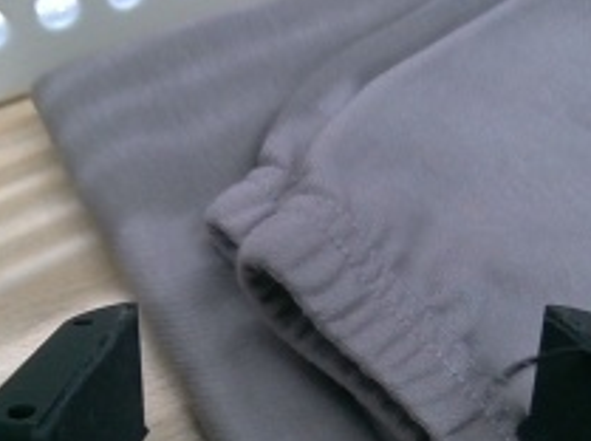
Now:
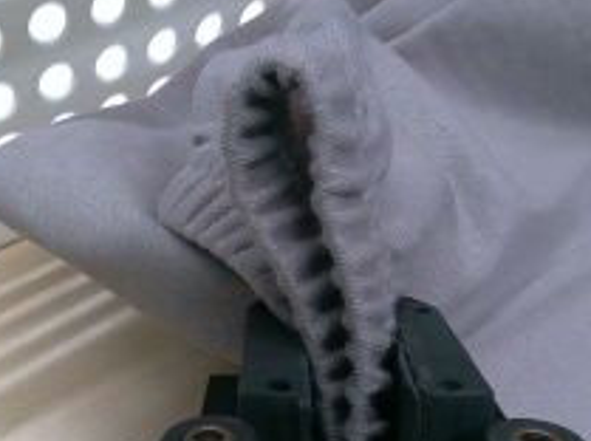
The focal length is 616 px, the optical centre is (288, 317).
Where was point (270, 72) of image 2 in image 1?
moved
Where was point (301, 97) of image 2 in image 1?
moved
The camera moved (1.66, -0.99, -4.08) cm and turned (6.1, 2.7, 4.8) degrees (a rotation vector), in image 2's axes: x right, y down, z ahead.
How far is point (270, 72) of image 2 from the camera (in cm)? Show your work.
In image 1: it moved, so can't triangulate
Estimated depth ≈ 8.8 cm
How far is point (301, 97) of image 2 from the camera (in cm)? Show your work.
In image 1: it moved, so can't triangulate
Estimated depth ≈ 8.7 cm
